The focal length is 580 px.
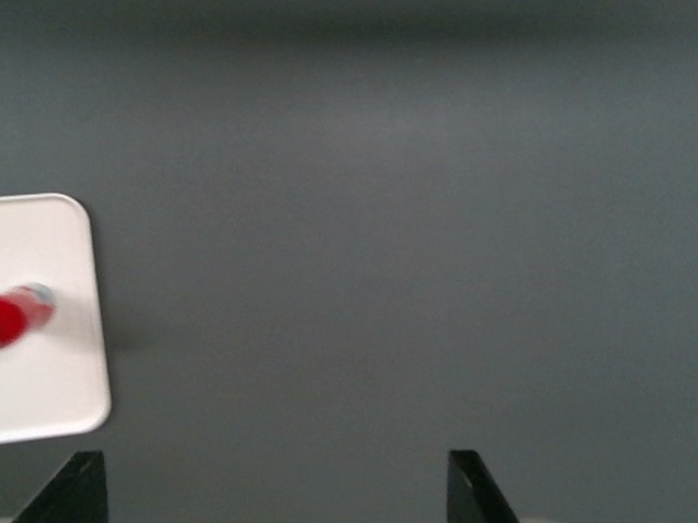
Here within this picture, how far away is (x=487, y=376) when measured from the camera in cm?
73.8

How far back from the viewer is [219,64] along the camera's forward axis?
637 mm

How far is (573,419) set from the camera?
772 millimetres

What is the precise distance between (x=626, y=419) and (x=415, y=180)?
1.410ft

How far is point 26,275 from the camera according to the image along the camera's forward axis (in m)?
0.598

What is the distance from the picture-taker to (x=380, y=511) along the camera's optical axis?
713 mm

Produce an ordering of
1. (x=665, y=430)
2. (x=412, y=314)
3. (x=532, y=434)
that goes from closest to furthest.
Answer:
(x=412, y=314)
(x=532, y=434)
(x=665, y=430)

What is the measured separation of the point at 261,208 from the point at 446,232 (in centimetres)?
22.6

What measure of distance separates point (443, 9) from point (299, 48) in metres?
0.183

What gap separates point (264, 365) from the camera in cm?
66.8

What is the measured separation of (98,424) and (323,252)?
1.040ft

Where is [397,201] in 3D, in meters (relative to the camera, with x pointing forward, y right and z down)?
(0.697, 0.056, -0.072)

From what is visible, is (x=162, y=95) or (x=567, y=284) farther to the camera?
(x=567, y=284)

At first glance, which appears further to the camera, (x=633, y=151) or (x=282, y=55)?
(x=633, y=151)

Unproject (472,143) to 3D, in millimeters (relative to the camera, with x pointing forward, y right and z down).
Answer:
(716, 148, -143)

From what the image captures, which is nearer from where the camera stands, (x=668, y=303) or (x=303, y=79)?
(x=303, y=79)

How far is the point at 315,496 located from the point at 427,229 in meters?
0.346

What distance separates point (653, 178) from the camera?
2.564 ft

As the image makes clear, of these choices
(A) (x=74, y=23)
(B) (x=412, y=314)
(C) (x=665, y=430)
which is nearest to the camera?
(A) (x=74, y=23)

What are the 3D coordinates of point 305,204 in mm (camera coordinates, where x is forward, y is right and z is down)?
(669, -52, -66)

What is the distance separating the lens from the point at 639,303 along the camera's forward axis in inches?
30.99

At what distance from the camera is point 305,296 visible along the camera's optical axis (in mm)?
675

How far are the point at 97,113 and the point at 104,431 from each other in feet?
1.150
